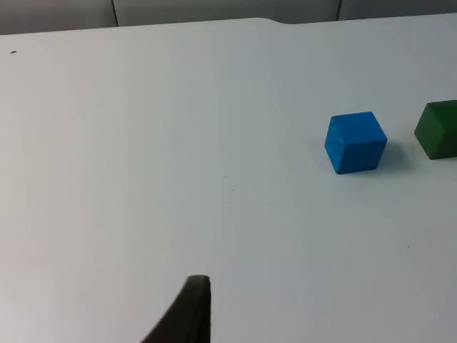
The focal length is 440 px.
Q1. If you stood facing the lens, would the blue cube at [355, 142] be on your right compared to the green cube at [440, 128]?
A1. Yes.

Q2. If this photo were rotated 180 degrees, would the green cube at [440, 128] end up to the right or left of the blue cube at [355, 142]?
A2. Left.

